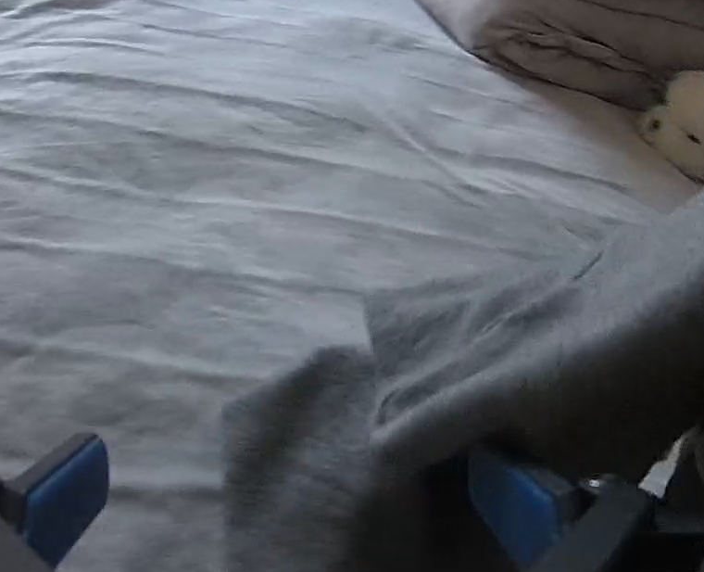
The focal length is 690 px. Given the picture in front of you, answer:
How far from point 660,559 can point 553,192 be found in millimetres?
432

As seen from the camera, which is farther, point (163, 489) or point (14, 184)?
point (14, 184)

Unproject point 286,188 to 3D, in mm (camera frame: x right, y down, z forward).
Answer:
(-35, -52, 368)

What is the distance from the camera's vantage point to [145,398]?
0.230m

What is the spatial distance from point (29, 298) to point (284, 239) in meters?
0.130

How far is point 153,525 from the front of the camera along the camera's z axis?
0.193 meters

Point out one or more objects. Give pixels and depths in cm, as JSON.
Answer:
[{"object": "bed", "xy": [74, 70], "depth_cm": 39.2}, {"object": "white plush toy", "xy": [699, 127], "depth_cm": 62.4}]

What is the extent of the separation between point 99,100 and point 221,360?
0.665 feet

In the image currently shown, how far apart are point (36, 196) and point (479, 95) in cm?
41.7

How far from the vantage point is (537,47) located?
0.697m

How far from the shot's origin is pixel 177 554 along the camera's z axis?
7.40 inches

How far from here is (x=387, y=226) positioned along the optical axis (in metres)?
0.376

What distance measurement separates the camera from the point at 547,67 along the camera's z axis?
703 millimetres

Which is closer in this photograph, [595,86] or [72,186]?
[72,186]

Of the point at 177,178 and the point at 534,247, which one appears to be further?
the point at 534,247

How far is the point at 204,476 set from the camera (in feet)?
0.703

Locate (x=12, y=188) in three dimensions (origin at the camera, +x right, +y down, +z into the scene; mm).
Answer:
(-154, -45, 287)

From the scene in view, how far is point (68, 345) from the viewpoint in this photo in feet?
0.762
